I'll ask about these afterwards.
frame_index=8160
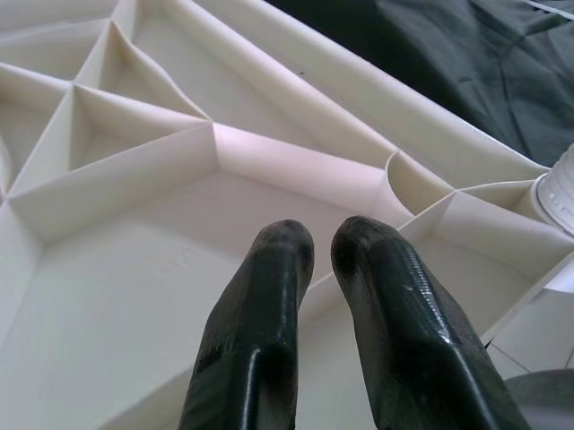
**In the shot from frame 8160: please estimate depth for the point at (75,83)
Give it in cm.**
It's roughly 20.3 cm from the lens.

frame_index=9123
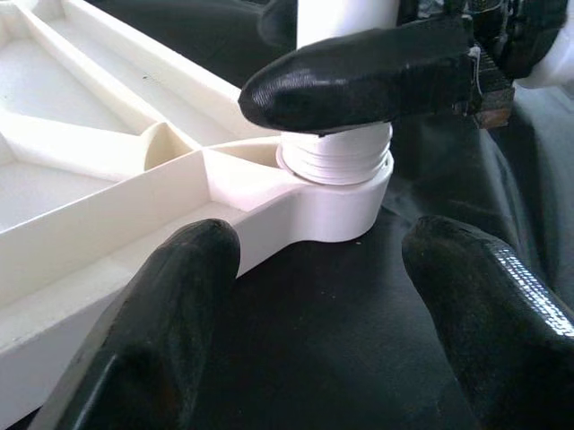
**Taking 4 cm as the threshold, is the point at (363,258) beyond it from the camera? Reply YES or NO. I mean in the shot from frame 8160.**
YES.

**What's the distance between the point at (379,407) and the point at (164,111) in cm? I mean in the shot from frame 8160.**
Roughly 18.4 cm.

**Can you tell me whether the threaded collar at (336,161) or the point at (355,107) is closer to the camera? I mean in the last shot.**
Should be the point at (355,107).

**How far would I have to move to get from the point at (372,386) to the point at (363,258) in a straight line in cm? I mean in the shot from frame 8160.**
Just about 2.4 cm.

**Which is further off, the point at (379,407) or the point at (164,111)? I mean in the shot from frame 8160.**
I think the point at (164,111).

